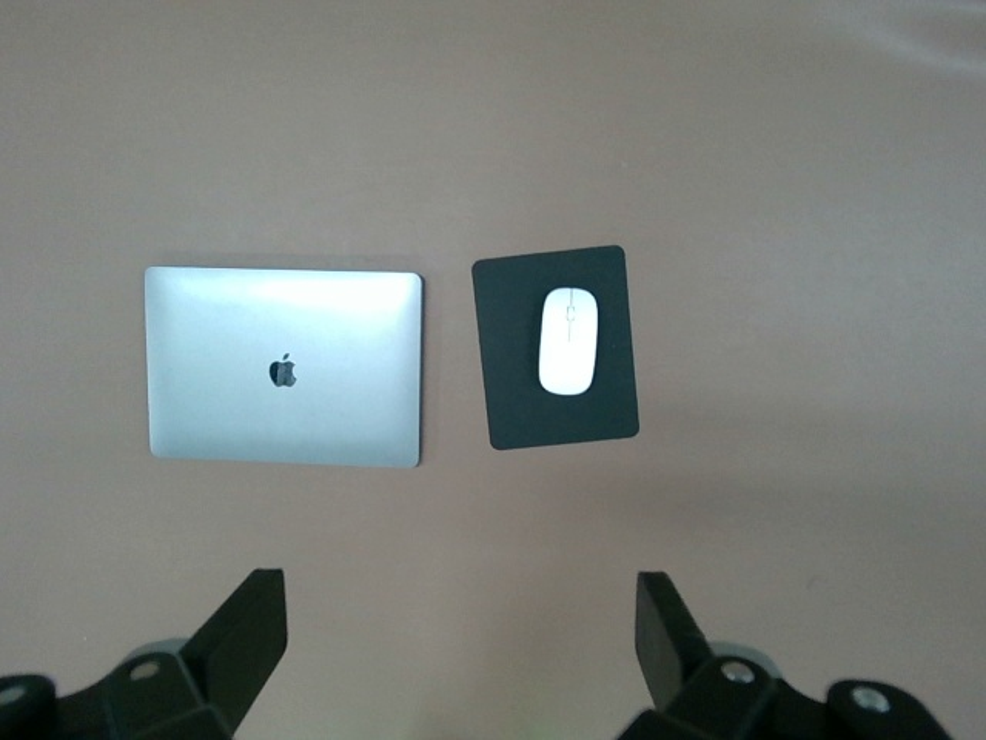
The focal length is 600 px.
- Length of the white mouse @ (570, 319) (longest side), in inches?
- Approximately 4.4 in.
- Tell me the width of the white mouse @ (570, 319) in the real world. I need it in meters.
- Roughly 0.056 m.
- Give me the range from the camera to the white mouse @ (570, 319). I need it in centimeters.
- Around 61.8 cm.
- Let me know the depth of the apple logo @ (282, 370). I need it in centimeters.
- Estimated at 65.0 cm.
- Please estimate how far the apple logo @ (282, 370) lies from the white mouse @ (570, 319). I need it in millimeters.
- It comes to 316 mm.
